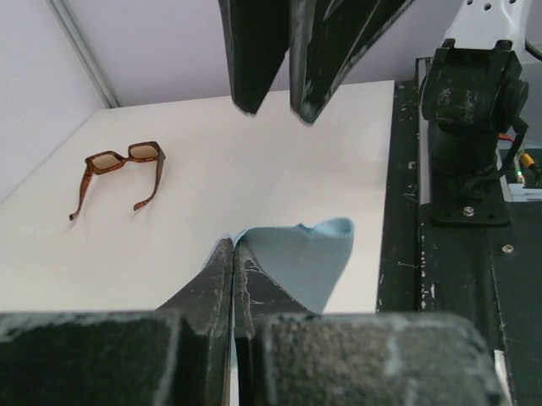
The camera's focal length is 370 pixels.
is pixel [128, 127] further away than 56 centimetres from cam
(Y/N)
Y
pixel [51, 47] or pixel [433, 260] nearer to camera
pixel [433, 260]
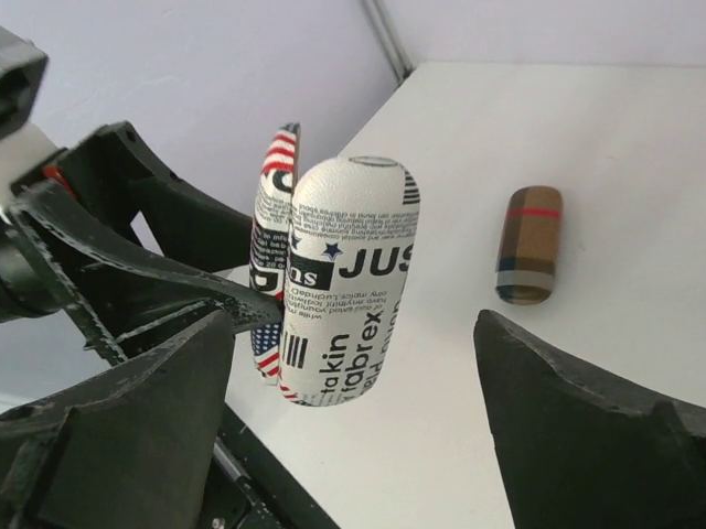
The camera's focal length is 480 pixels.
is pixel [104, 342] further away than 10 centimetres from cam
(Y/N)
Y
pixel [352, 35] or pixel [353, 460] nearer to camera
pixel [353, 460]
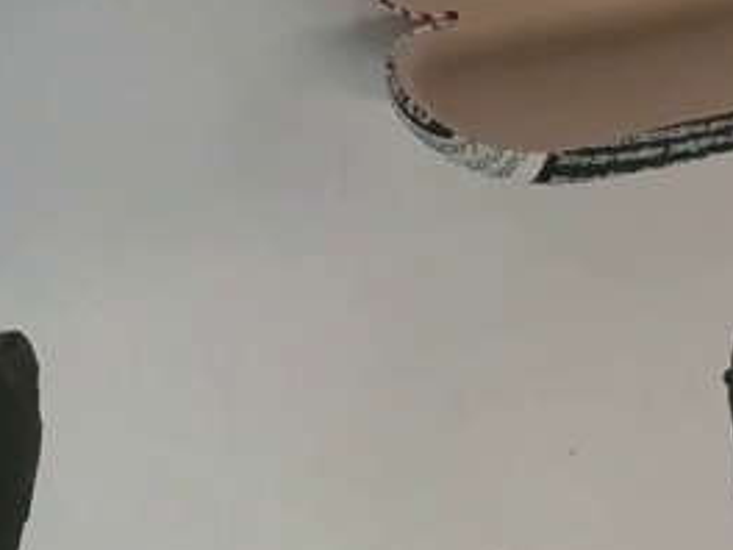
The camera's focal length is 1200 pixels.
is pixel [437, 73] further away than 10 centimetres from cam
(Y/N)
Y
